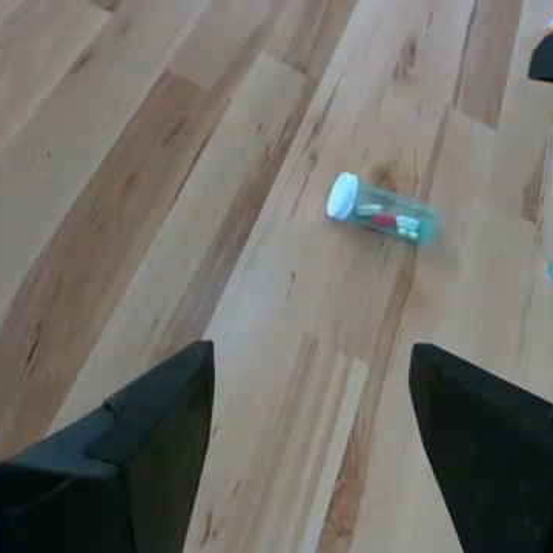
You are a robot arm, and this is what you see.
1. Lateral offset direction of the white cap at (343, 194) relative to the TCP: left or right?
right
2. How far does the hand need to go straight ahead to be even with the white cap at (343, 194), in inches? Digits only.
7.2
